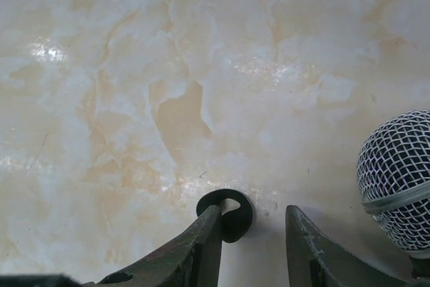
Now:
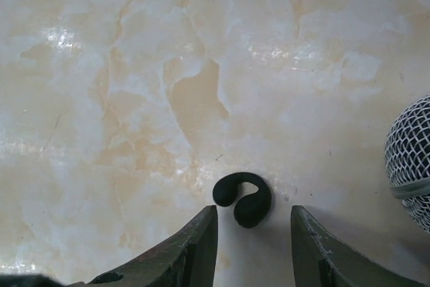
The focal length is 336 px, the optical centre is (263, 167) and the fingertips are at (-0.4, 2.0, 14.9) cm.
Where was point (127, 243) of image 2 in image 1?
[113, 258]
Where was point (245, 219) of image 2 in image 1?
[228, 234]
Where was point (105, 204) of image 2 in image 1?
[91, 220]
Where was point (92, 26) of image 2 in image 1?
[80, 48]
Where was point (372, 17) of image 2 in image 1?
[345, 43]
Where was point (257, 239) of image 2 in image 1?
[241, 251]
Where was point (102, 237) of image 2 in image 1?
[88, 253]
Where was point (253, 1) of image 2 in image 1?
[234, 26]
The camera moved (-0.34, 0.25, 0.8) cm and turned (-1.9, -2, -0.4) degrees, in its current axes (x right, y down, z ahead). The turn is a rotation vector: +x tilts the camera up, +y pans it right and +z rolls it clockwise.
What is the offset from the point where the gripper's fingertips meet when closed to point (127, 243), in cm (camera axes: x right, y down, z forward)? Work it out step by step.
Match in image 1: (113, 258)
Lens distortion: small
Without the rotation = (113, 258) rotated by (1.9, 2, 0.4) degrees = (127, 244)
Disparity in y = 244 - 243 = 1 px, too small to triangulate
Estimated depth ≈ 16.8 cm
Right of the camera = (x - centre x) × depth / focal length = (127 - 263) × 16.8 / 336 = -6.8 cm
Down from the camera = (y - centre y) × depth / focal length = (243 - 167) × 16.8 / 336 = 3.8 cm
From the fingertips = (right, down, depth) - fingertips = (-6.8, 3.8, 16.8) - (-0.4, 2.0, 14.9) = (-6.4, 1.8, 1.9) cm
Would the fingertips close on that exact spot? no
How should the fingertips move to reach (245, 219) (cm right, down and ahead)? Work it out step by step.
Match in image 1: (228, 234)
Lens distortion: small
Without the rotation = (228, 234) rotated by (1.9, 2, 0.4) degrees = (240, 222)
Disparity in x = 240 - 245 = -5 px, too small to triangulate
Estimated depth ≈ 15.0 cm
Right of the camera = (x - centre x) × depth / focal length = (245 - 263) × 15.0 / 336 = -0.8 cm
Down from the camera = (y - centre y) × depth / focal length = (219 - 167) × 15.0 / 336 = 2.3 cm
From the fingertips = (right, down, depth) - fingertips = (-0.8, 2.3, 15.0) - (-0.4, 2.0, 14.9) = (-0.4, 0.3, 0.1) cm
Would the fingertips close on that exact spot? yes
